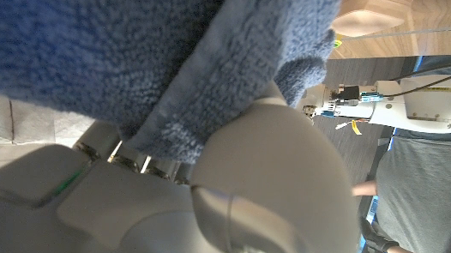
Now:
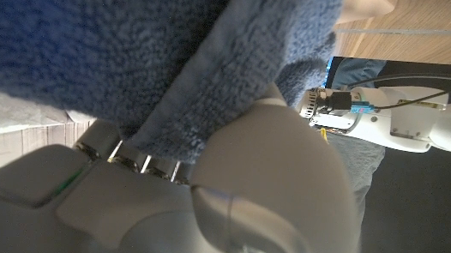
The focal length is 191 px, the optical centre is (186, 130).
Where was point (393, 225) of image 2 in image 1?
out of view
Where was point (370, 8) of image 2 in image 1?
[382, 22]
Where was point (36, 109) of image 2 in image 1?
hidden
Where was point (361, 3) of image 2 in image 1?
[372, 21]
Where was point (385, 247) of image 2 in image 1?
out of view
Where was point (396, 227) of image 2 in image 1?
out of view
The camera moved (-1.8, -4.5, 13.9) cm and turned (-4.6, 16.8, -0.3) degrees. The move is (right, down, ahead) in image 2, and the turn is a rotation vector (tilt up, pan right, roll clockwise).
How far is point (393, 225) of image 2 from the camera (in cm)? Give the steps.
Same point in image 1: out of view, so can't triangulate
Depth ≈ 124.1 cm
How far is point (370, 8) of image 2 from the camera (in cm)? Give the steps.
Same point in image 1: (382, 22)
Lens distortion: small, but non-square pixels can throw off triangulation
Depth ≈ 25.8 cm
